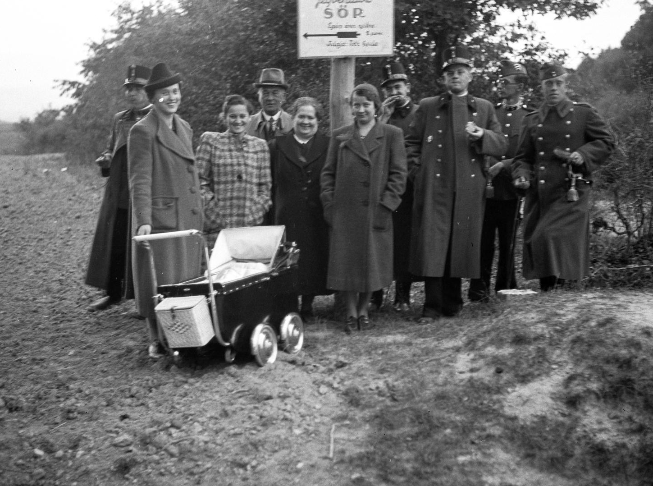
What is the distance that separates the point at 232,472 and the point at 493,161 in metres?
4.39

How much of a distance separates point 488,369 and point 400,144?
7.31 feet

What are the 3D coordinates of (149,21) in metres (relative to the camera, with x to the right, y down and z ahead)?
(-4.08, -5.11, 19.76)

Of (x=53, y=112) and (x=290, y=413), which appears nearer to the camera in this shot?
(x=290, y=413)

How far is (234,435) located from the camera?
4.66 m

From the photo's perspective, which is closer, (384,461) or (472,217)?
(384,461)

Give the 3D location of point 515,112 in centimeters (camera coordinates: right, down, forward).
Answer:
(174, -121, 787)

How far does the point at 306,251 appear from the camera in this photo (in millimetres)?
7037

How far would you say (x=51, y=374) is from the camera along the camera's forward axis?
5.96m

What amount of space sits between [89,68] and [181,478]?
20.1m

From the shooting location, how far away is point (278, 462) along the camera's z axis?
4.38 metres

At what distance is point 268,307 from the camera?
19.2 feet

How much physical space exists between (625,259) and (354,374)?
2984 mm

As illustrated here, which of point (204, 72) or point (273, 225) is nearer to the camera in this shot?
point (273, 225)

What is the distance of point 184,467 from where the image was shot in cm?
438

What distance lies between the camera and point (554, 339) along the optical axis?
17.6ft

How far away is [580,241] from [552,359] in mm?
1825

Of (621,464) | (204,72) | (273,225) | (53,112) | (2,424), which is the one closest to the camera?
(621,464)

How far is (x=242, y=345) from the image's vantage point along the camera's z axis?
18.3 feet

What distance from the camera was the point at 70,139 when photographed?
84.5ft

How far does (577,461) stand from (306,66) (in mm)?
9032

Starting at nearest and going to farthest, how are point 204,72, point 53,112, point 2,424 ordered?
point 2,424, point 204,72, point 53,112

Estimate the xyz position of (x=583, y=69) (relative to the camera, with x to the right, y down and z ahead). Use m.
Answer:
(4.29, -2.90, 14.24)
